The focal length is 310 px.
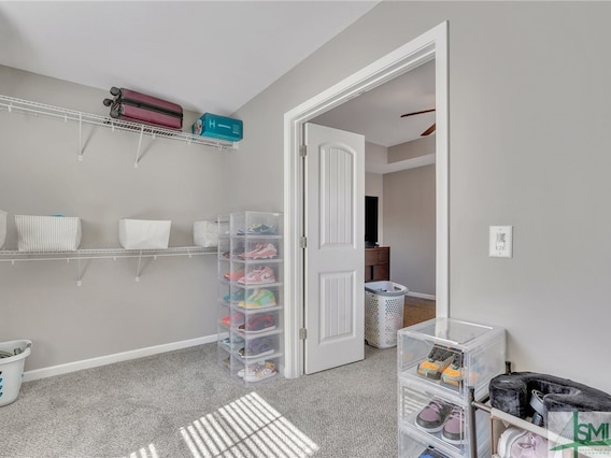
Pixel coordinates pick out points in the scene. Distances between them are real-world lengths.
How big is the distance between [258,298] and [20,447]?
1470 mm

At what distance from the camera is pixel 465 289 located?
1.31 m

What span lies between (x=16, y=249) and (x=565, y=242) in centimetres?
329

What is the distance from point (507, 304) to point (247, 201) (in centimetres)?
228

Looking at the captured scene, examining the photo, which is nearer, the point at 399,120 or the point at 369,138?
the point at 399,120

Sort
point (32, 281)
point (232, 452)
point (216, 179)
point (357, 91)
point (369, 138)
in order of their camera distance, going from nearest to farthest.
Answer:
point (232, 452) < point (357, 91) < point (32, 281) < point (216, 179) < point (369, 138)

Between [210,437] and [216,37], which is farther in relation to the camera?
[216,37]

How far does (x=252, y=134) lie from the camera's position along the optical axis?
2.92 m

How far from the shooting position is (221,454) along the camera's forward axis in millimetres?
1590

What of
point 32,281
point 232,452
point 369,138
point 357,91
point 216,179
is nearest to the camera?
point 232,452

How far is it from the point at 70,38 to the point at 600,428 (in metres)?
3.14

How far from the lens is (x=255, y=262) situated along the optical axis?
94.1 inches

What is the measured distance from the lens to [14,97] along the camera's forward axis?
2413 millimetres

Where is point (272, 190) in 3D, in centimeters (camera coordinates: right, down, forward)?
(-27, -32, 262)

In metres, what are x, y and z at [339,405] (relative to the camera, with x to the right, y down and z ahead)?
(0.22, 1.13, 1.98)

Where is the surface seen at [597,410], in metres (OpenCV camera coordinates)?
(0.76, 0.47, 0.78)

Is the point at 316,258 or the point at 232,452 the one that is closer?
the point at 232,452

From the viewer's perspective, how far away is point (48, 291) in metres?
2.53

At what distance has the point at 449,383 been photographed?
1.10 meters

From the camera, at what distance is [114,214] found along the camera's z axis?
279cm

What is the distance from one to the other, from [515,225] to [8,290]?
130 inches

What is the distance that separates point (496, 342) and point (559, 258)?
1.23 ft

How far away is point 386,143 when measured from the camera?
15.9 feet
